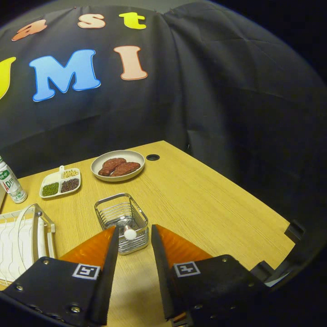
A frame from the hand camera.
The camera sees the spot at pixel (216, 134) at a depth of 816 mm.
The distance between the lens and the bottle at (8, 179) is 252 mm.
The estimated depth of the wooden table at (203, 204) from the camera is 329 mm.
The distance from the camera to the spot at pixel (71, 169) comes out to 483 mm.
